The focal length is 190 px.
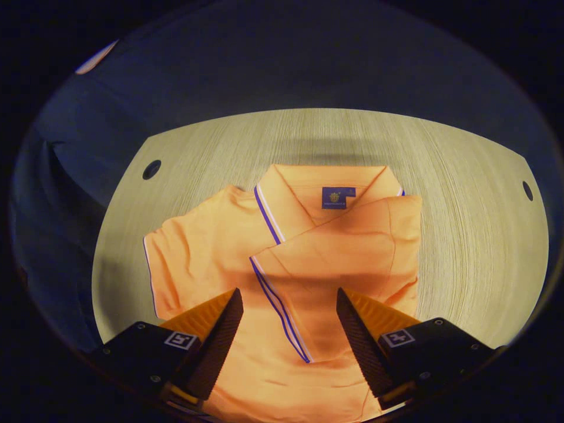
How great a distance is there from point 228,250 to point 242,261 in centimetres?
2.3

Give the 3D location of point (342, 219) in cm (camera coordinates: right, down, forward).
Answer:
(6.6, 1.0, 19.7)

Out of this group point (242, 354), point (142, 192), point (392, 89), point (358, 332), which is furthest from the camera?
point (142, 192)

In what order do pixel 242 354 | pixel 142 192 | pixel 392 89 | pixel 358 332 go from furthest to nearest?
pixel 142 192
pixel 392 89
pixel 242 354
pixel 358 332

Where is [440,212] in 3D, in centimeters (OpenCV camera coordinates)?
(20.9, 0.0, 18.3)

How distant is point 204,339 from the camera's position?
7.0 cm

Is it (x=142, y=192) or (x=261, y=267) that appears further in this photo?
(x=142, y=192)

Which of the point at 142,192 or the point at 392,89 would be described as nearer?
the point at 392,89

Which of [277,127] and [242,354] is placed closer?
[242,354]

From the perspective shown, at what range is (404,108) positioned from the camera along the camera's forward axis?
24.8 cm

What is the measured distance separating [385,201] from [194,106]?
1.222 ft

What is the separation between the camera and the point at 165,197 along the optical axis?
0.279 metres

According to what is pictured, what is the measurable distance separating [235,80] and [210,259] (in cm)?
30.8

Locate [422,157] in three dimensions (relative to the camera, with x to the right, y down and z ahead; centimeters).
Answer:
(21.8, -9.9, 22.3)

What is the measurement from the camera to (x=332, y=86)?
0.239 m

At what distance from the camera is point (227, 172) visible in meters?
0.270

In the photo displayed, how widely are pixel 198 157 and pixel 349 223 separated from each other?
10.93 inches

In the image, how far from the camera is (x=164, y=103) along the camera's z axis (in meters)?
0.251

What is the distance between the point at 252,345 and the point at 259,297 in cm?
6.9

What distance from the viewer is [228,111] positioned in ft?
1.032

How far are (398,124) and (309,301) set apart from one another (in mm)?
347

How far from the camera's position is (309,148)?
263 mm

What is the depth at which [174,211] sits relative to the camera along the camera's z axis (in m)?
0.261
